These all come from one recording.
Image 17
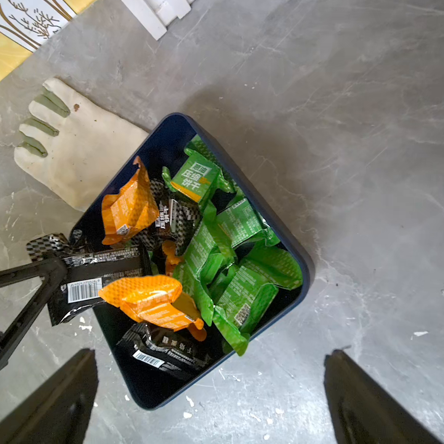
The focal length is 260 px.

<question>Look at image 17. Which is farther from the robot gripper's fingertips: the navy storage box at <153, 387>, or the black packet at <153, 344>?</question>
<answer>the navy storage box</answer>
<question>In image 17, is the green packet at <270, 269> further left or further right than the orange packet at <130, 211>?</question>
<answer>right</answer>
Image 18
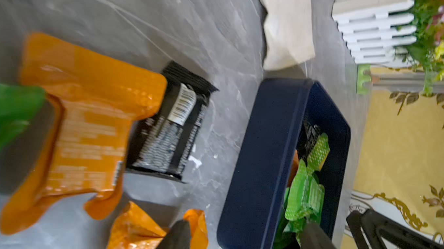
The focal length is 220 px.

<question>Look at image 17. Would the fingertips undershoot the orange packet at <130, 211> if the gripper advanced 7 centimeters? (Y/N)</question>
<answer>Y</answer>
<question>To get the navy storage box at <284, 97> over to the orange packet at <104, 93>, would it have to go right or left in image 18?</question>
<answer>left</answer>
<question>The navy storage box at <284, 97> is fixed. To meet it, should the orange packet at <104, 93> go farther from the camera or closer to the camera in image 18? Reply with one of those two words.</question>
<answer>farther</answer>
